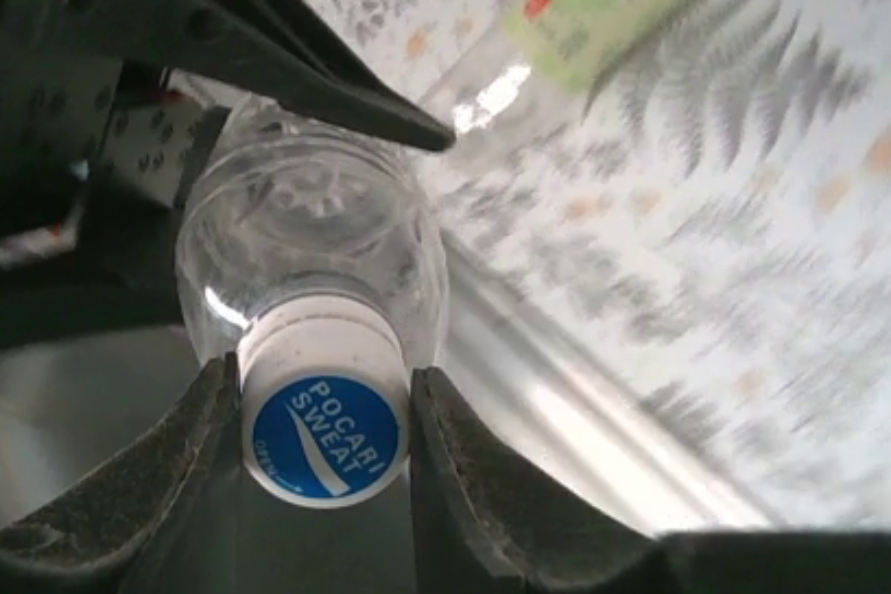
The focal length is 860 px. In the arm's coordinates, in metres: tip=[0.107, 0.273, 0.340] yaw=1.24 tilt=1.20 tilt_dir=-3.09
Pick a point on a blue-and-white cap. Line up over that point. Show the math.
Blue-and-white cap: pixel (324, 429)
Going straight down, the gripper lands at: (858, 404)
Offset right in the image: about 0.007 m, ignoring height (the point only appears left of the landing spot because of the viewpoint)
Offset up in the image: about -0.008 m
Image right, in the arm's axes = (cos(yaw), sin(yaw)) = (cos(1.24), sin(1.24)) = (0.325, 0.946)
Image up, in the arm's axes = (-sin(yaw), cos(yaw)) = (-0.946, 0.325)
Move = offset right * image right + offset up * image up = 0.007 * (0.325, 0.946) + (-0.008) * (-0.946, 0.325) = (0.010, 0.004) m
New position = tip + move = (0.107, 0.273) + (0.010, 0.004) = (0.117, 0.277) m
Length of the move = sqrt(0.010^2 + 0.004^2) = 0.011 m
Lined up before the move (within 0.02 m)? 0.011 < 0.02, so yes
